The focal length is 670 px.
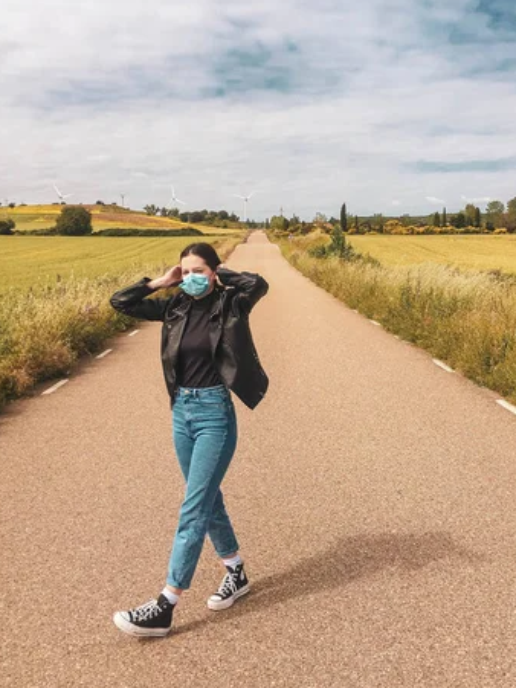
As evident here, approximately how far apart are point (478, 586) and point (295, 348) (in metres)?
9.03

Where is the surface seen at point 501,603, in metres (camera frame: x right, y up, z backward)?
(1.32, -1.41, -3.67)

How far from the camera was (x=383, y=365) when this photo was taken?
10907 millimetres

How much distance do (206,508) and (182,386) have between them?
2.14 ft

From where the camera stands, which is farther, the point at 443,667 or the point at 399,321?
the point at 399,321

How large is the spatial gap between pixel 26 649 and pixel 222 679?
996 mm

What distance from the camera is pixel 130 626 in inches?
135

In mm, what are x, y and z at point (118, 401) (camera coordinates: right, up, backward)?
(-1809, -748, -8775)

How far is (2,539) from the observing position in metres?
4.63

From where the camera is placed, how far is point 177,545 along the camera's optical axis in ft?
11.6

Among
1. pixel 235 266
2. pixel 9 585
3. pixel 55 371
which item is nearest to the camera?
pixel 9 585

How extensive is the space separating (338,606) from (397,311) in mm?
12376

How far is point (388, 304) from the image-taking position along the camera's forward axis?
17.0 m

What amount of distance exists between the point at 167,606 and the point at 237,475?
240 centimetres

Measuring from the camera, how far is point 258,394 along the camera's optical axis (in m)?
3.61

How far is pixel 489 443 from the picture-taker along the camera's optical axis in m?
6.66

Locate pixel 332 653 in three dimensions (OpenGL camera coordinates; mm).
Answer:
(355, -1475, -3259)

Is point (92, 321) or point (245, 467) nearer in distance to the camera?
point (245, 467)

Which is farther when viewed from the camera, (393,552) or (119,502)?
(119,502)

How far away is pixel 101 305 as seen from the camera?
15527 mm

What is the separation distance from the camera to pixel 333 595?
150 inches

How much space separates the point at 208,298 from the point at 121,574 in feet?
5.80

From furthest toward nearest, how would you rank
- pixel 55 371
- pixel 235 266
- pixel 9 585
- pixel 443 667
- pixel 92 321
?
pixel 235 266, pixel 92 321, pixel 55 371, pixel 9 585, pixel 443 667
